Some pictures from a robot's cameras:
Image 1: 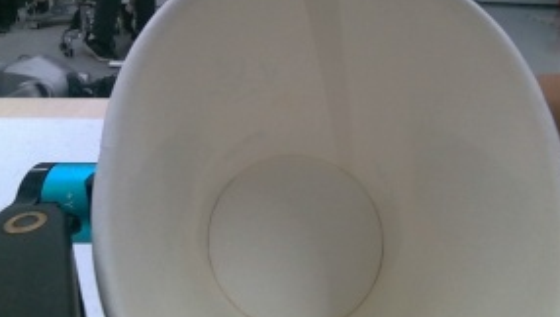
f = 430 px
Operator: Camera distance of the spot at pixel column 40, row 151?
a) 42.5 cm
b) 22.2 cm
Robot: a
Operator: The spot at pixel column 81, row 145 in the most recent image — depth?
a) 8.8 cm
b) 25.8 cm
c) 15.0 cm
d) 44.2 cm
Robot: d
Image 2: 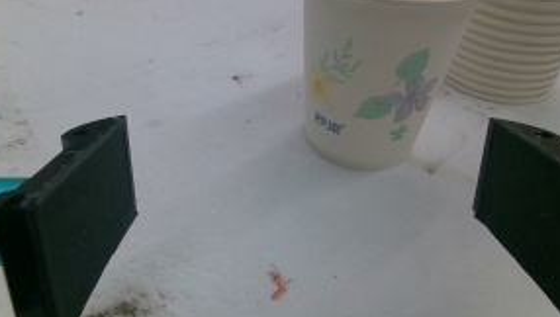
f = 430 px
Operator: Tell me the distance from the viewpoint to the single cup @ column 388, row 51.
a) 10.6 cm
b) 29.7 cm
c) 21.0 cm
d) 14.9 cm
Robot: d
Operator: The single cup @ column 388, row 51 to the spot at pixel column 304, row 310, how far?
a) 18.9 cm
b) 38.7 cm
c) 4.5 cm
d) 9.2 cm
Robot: d
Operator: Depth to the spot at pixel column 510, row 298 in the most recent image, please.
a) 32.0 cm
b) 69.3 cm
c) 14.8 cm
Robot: c
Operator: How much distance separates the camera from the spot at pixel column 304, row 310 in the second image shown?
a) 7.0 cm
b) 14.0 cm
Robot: b
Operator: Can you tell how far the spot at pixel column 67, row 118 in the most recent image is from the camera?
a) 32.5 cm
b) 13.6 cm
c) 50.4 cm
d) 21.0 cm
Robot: d
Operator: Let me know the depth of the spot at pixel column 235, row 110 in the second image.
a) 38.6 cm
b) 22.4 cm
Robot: b
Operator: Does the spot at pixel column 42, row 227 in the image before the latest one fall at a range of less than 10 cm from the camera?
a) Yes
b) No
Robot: a
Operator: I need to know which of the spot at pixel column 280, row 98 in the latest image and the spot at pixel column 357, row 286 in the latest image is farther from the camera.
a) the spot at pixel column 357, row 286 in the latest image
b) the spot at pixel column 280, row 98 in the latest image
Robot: b
